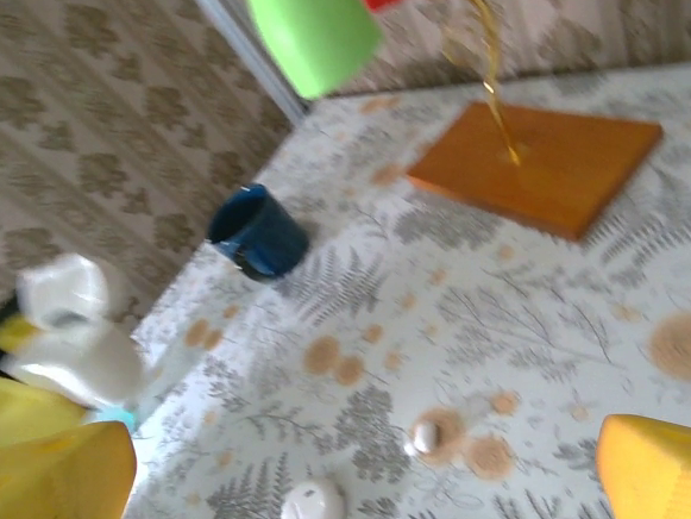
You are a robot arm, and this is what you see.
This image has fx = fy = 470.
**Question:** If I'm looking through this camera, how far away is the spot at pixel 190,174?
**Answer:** The spot at pixel 190,174 is at a depth of 31 inches.

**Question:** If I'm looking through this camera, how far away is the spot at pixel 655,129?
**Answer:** The spot at pixel 655,129 is at a depth of 14 inches.

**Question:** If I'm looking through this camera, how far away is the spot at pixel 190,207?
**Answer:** The spot at pixel 190,207 is at a depth of 31 inches.

